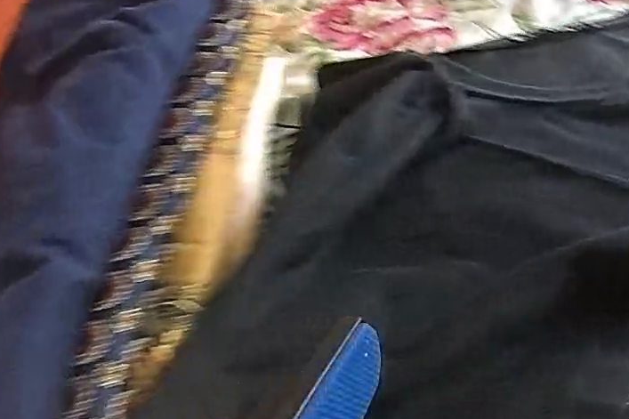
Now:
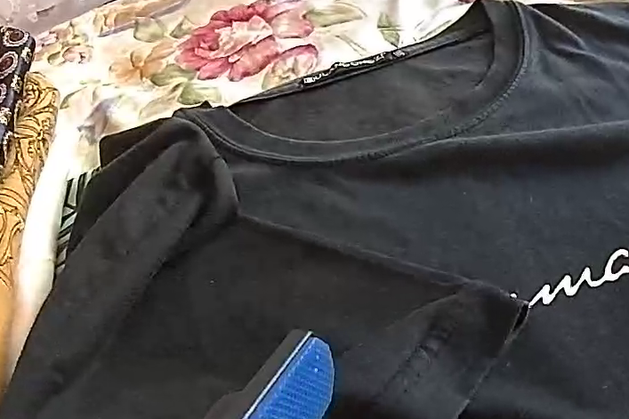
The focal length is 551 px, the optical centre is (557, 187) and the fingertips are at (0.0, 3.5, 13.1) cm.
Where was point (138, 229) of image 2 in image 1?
[382, 135]
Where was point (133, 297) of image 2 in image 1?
[376, 190]
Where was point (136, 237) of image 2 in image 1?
[380, 142]
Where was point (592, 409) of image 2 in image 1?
out of view
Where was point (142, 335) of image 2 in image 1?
[386, 223]
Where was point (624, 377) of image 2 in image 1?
out of view
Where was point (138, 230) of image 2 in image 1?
[382, 136]
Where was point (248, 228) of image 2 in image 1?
[481, 146]
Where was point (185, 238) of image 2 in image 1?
[425, 148]
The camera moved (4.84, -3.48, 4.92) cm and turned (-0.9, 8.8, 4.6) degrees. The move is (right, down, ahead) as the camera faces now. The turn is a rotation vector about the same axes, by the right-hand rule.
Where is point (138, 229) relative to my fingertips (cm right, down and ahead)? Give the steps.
Match in image 1: (382, 135)
Lens distortion: too large to triangulate
Depth ≈ 16.5 cm
Right of the camera ≈ -16.1 cm
Down from the camera ≈ 1.6 cm
From the fingertips = (right, down, depth) - fingertips = (-16.1, 1.6, 16.5) - (0.0, 3.5, 13.1) = (-16.1, -1.9, 3.4) cm
Is that point where the fingertips would close? no
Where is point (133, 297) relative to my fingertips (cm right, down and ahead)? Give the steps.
Match in image 1: (376, 190)
Lens distortion: too large to triangulate
Depth ≈ 15.2 cm
Right of the camera ≈ -15.4 cm
Down from the camera ≈ 4.0 cm
From the fingertips = (right, down, depth) - fingertips = (-15.4, 4.0, 15.2) - (0.0, 3.5, 13.1) = (-15.4, 0.5, 2.1) cm
Is that point where the fingertips would close? no
